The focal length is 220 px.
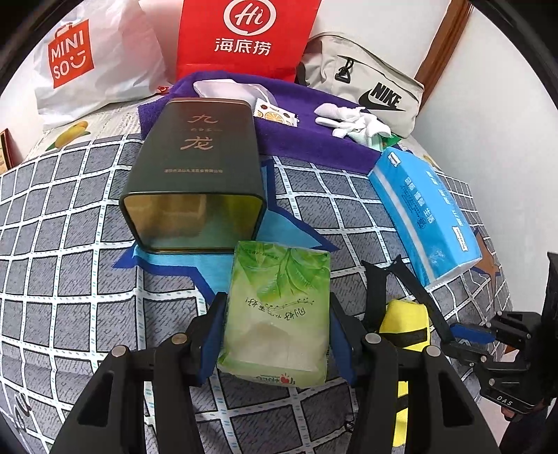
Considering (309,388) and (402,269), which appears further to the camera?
(402,269)

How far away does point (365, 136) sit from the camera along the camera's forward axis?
0.256 meters

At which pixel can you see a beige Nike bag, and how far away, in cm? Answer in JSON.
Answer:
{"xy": [366, 91], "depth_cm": 33.1}

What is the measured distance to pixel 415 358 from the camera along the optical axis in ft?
0.211

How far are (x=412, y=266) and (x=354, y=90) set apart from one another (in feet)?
1.181

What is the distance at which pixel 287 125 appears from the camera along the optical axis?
0.628 feet

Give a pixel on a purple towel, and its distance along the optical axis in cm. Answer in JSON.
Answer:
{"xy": [314, 140], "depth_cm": 20.5}

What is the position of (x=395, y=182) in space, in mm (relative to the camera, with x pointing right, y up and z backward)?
(134, 67, -206)

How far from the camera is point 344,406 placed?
0.352 ft

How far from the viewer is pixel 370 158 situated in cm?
22.8

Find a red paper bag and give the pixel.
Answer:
[244, 35]

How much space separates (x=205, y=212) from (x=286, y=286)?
57mm

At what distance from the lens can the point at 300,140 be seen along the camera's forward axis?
0.204 m

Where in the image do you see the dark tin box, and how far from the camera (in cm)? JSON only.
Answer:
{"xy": [195, 175], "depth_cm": 9.9}

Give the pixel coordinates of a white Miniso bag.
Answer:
[87,59]

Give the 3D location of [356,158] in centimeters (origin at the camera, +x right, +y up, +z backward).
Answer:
(9.7, 10.0, -22.9)

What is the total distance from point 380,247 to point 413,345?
0.102 metres

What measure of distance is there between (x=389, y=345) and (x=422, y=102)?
2.689 ft

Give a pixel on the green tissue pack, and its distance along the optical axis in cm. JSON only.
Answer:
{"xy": [277, 311], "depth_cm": 9.9}

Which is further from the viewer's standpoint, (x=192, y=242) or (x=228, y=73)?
(x=228, y=73)

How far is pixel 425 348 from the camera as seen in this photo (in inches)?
2.52

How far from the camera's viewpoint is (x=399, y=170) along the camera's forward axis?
0.197 meters
